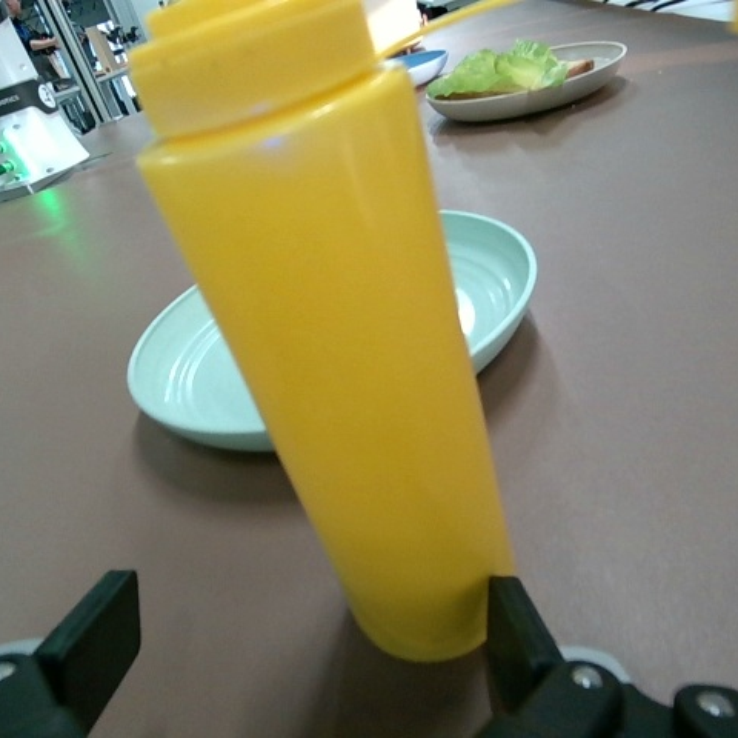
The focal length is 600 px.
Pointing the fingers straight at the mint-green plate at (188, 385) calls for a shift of 7 cm left and 4 cm up.
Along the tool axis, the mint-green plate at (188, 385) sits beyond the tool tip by 13 cm.
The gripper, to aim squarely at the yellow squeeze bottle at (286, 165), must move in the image up.
